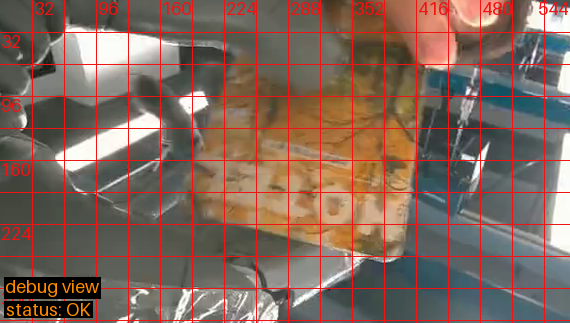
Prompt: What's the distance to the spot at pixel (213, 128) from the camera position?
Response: approx. 11.8 cm

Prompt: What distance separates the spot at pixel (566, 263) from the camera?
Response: approx. 203.5 cm

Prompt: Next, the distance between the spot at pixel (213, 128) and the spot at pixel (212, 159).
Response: approx. 0.8 cm

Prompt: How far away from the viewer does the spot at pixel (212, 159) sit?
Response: approx. 11.7 cm

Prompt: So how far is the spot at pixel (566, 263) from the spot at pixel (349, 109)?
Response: approx. 238.6 cm

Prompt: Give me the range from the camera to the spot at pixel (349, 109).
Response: approx. 11.7 cm

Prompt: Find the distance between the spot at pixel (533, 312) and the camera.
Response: approx. 198.8 cm

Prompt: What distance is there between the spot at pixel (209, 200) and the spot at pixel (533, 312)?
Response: approx. 231.4 cm

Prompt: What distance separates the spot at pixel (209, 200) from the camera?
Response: approx. 11.3 cm

